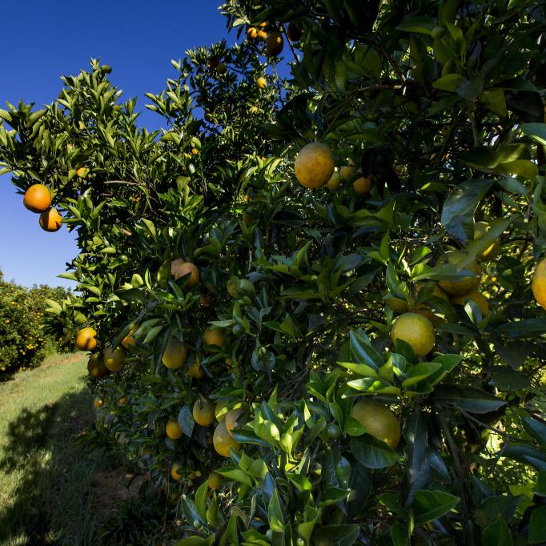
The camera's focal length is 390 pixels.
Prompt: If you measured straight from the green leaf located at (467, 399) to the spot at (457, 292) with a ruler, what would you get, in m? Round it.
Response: 0.14

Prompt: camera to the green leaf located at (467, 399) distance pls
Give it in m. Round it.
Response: 0.42

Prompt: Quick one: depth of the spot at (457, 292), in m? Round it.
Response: 0.49

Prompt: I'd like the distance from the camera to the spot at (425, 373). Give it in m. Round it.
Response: 0.37

